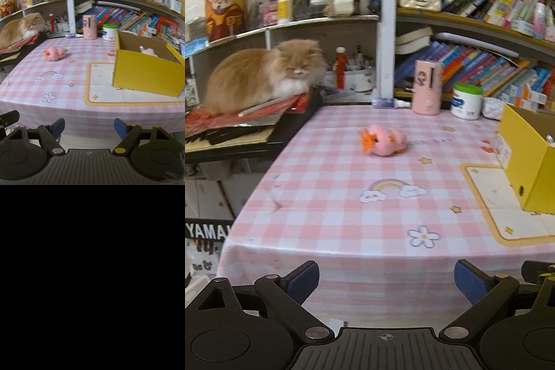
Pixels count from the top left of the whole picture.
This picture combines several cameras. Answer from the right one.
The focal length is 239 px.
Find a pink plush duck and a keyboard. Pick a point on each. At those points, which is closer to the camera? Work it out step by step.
Pink plush duck: pixel (385, 141), depth ≈ 41.4 cm
Keyboard: pixel (197, 138), depth ≈ 50.5 cm
Depths: 41.4 < 50.5
Closer to the camera: pink plush duck
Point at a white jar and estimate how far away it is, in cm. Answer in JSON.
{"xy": [465, 101], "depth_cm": 61.9}
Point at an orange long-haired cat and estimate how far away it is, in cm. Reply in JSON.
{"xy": [260, 73], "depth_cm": 52.3}
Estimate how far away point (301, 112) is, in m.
0.551
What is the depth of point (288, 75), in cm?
54.4
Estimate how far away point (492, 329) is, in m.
0.058
